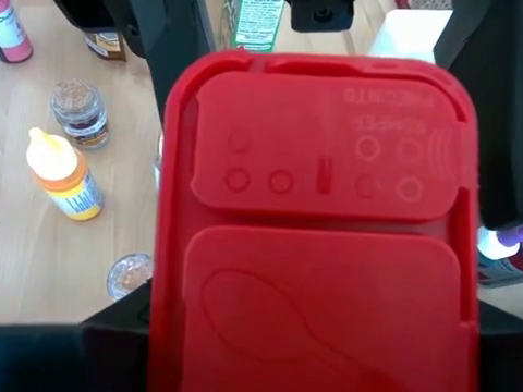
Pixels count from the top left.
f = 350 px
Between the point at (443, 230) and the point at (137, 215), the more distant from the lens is the point at (137, 215).
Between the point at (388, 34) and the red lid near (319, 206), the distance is 38.1 cm.
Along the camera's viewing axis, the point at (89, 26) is 13.0 cm out.
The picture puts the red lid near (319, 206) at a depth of 5.1 cm.
